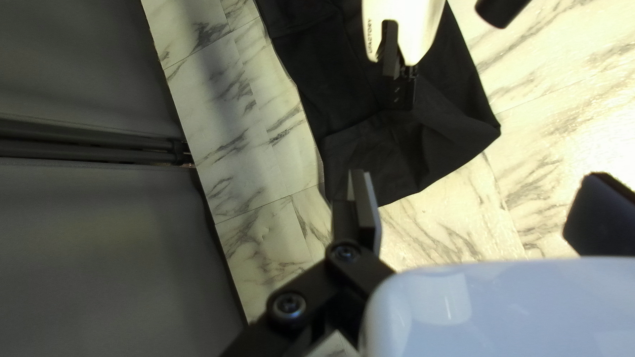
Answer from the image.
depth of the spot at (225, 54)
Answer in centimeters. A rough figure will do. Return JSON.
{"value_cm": 64}
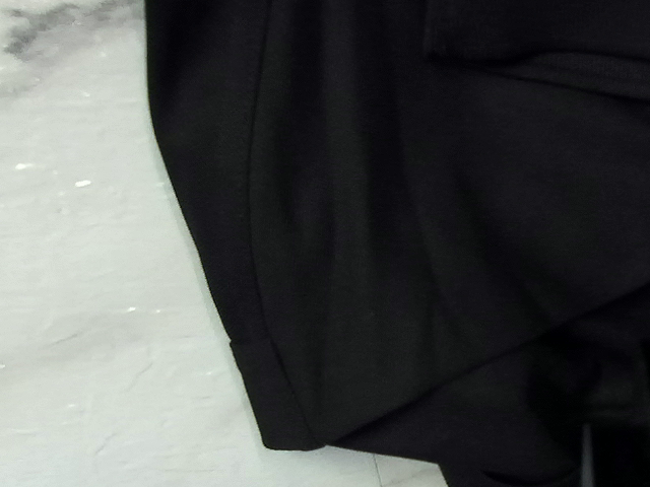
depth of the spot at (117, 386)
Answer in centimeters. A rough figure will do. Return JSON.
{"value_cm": 34}
